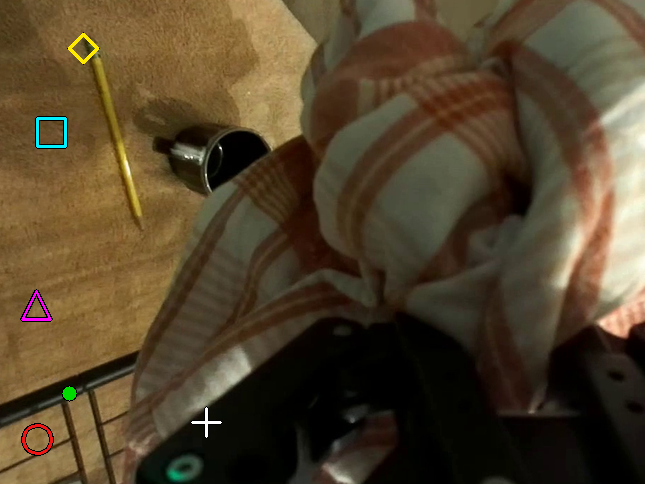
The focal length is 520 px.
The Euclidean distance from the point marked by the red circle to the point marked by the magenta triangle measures 5.3 in.
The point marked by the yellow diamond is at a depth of 17.4 in.
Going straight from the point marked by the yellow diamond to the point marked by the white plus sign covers 17.1 in.
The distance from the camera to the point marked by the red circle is 20.4 in.
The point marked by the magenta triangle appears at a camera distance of 19.0 in.
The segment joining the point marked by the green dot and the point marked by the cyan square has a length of 8.4 in.
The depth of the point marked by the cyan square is 17.6 in.
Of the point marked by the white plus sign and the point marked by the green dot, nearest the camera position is the point marked by the white plus sign.
